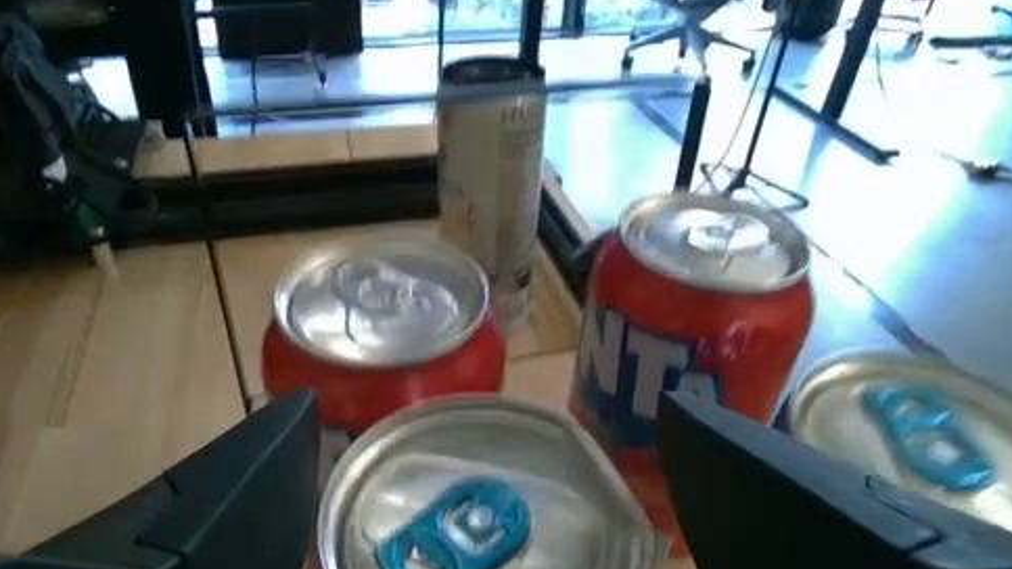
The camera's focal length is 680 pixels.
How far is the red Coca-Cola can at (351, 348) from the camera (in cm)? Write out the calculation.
Actual size ≈ 6.2 cm
Edges: (268, 392), (485, 279)
Size in the image = √((485 − 268)² + (392 − 279)²) = 245 px
Depth = focal length × actual size ÷ size in the image = 680 × 6.2 ÷ 245 = 17.2 cm
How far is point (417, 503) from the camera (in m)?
0.109
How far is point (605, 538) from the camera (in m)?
0.105
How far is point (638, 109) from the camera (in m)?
3.024
